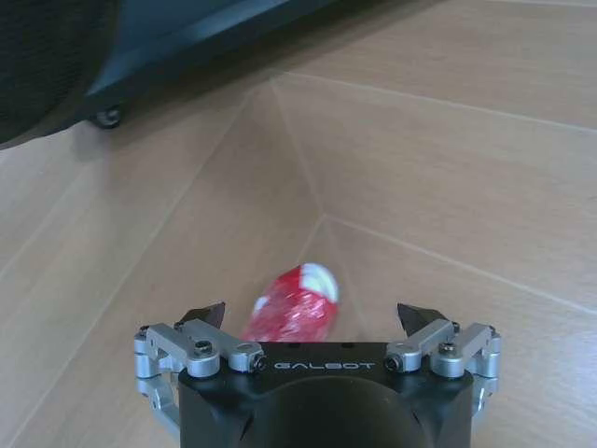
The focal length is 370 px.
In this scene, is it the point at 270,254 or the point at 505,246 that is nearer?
the point at 505,246

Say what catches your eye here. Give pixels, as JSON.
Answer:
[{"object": "red wrapper", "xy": [289, 303]}]

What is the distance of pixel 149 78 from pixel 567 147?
1.201 feet

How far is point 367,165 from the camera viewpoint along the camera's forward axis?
1.050 feet

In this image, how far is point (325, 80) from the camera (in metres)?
0.38

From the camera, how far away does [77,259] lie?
1.173 feet

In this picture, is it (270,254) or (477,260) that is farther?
(270,254)

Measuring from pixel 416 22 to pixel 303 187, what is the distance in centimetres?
22.2

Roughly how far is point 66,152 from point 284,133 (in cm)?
27.6

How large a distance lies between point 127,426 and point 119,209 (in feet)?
0.66

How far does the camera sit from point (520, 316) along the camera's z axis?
0.24m

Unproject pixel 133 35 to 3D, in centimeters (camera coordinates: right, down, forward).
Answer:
(-15.3, -18.2, 34.8)

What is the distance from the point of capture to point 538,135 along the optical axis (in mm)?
290

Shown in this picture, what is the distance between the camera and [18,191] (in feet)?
1.41

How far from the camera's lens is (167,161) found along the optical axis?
15.17 inches

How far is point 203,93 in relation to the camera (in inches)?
16.48

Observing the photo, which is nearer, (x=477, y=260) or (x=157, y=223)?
(x=477, y=260)

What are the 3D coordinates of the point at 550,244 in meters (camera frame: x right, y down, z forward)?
(0.179, 0.013, 0.253)
